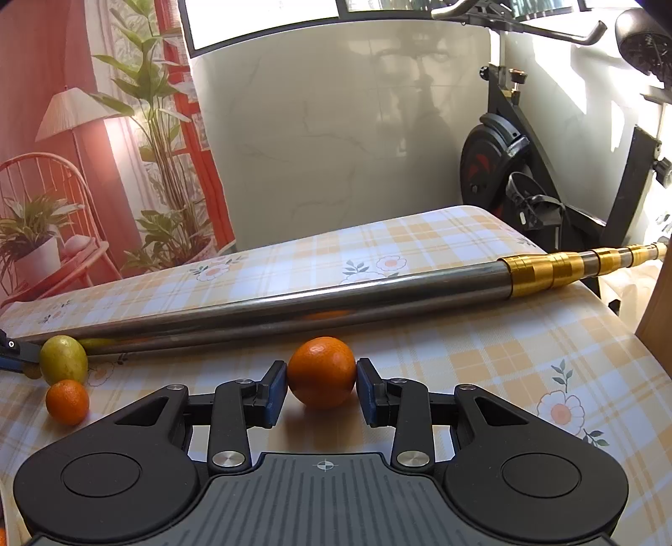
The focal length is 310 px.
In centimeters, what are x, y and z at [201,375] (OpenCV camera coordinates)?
(-8.1, 5.5, 19.7)

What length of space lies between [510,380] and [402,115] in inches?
48.96

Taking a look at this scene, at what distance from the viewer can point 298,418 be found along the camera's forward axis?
0.16 metres

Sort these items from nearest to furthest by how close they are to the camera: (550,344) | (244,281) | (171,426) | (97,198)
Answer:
(171,426)
(550,344)
(244,281)
(97,198)

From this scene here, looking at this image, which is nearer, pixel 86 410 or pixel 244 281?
pixel 86 410

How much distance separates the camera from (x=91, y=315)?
0.31m

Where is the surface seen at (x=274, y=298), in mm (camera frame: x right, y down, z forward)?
(-31, 3, 207)

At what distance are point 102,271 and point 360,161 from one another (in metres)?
1.02

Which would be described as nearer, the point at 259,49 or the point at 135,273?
the point at 135,273

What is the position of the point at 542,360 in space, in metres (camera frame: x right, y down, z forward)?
(0.130, 0.040, 0.149)

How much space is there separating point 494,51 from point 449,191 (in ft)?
2.30

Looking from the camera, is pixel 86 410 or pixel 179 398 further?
pixel 86 410

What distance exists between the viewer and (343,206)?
1285 millimetres

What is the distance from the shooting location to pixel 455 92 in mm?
1034

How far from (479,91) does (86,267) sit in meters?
1.59

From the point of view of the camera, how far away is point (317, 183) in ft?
4.04

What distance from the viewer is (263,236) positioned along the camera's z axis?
1324 millimetres

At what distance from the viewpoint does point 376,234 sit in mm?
337

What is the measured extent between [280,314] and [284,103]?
114.2cm

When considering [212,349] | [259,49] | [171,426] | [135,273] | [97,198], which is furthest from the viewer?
[259,49]

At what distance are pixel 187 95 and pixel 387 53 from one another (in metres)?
0.78

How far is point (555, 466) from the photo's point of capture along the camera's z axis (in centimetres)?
4.4

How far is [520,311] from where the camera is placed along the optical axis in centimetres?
18.6
